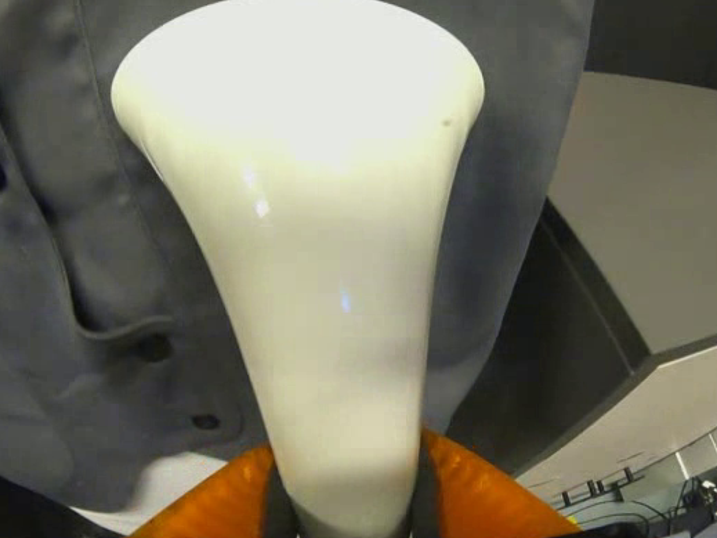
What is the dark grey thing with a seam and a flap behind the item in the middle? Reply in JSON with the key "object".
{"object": "dark grey fabric, likely a garment"}

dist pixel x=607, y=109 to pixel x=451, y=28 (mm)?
264 millimetres

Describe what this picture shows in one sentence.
A gripper with orange fingers holds a glossy white object that flares out at its far end, in front of dark grey fabric, with pale panels and some cables off to the right.

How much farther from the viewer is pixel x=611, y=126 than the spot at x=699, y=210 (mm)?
79 millimetres

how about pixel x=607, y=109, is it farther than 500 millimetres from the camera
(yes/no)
no

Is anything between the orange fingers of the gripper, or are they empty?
The gripper's fingers are holding something.

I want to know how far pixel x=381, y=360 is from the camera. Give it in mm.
110 millimetres

